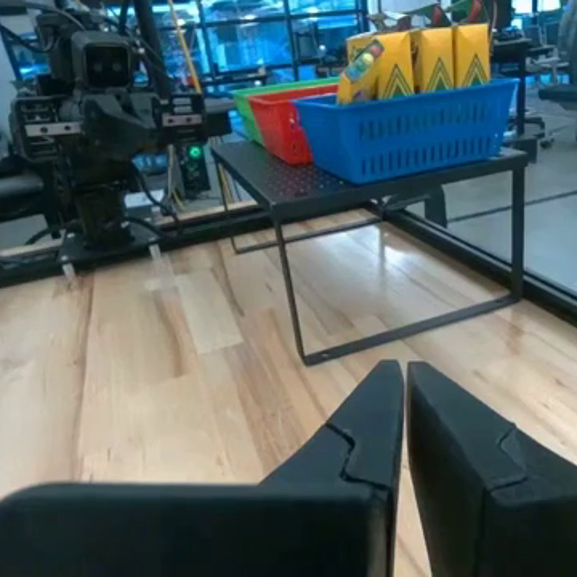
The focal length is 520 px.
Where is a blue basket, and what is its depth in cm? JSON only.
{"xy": [385, 138], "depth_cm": 36.3}
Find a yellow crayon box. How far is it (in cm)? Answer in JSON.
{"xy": [473, 32], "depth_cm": 37.6}
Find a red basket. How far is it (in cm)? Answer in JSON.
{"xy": [274, 109], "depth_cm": 44.5}
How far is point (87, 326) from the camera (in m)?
0.52
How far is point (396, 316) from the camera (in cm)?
48.3
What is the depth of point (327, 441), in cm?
6.9
